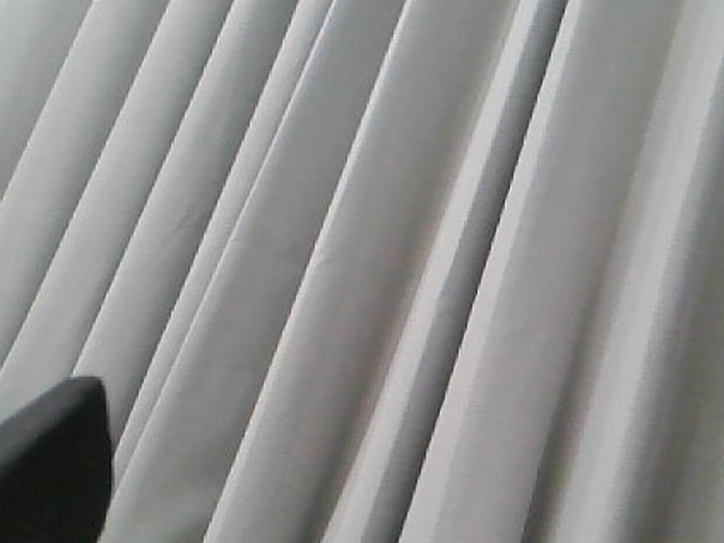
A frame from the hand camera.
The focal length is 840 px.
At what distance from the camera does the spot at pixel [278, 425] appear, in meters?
I'd say 0.712 meters.
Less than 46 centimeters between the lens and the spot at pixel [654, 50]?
No
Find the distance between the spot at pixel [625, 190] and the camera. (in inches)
I'd say 25.2 inches.
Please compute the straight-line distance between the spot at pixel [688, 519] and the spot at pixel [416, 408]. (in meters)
It's about 0.211 meters.
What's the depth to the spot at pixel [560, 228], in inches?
Looks like 24.9 inches.
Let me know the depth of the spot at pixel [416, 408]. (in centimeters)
66.3 centimeters or so.
